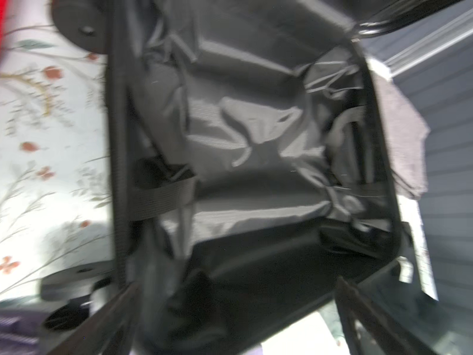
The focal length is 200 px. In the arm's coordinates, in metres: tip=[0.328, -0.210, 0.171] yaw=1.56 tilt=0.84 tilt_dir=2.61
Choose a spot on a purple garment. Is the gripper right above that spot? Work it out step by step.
Purple garment: at (17, 326)
Going straight down, the gripper lands at: (179, 261)
Error right in the picture ≈ -0.114 m
Error up in the picture ≈ -0.039 m
Picture right, in the arm's axes = (cos(yaw), sin(yaw)) = (cos(1.56), sin(1.56)) = (0.011, 1.000)
Picture up, in the arm's axes = (-sin(yaw), cos(yaw)) = (-1.000, 0.011)
Move = error right × picture right + error up × picture up = -0.114 × (0.011, 1.000) + (-0.039) × (-1.000, 0.011) = (0.038, -0.114) m
Goal = tip + move = (0.328, -0.210) + (0.038, -0.114) = (0.366, -0.324) m
Length of the move = √(0.038² + (-0.114)²) = 0.120 m
Lined up (within 0.02 m)? 0.120 ≥ 0.02, so no
